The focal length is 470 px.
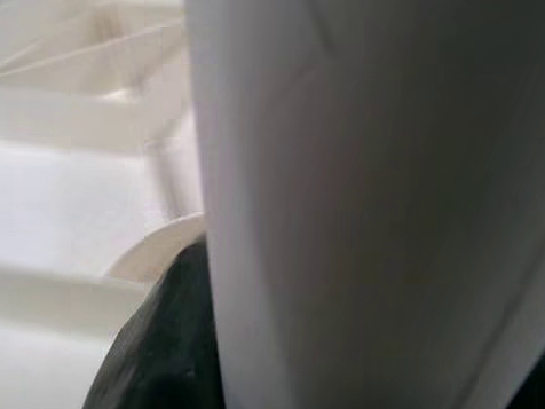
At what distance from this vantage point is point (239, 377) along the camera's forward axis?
2.40 inches

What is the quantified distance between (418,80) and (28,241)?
0.646ft

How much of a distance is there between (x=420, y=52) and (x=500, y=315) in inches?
1.40

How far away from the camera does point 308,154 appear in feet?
0.179

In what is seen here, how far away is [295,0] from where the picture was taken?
1.93 inches

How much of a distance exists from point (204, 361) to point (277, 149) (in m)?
0.028

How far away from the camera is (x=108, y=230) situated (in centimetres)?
20.4

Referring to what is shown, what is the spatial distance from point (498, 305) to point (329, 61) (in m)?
0.037

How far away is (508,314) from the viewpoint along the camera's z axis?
59 mm

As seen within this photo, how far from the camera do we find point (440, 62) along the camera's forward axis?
0.150 ft

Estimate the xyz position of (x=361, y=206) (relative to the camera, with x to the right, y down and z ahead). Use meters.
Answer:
(0.010, 0.000, 0.054)

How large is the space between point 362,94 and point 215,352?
0.122ft

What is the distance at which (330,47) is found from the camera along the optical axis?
4.9cm

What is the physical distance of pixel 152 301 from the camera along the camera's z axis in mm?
66

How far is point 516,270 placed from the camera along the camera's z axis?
0.056m

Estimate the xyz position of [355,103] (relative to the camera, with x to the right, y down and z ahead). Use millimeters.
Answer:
(9, -11, 50)

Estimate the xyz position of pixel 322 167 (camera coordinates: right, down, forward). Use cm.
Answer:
(0.6, -0.4, 5.4)
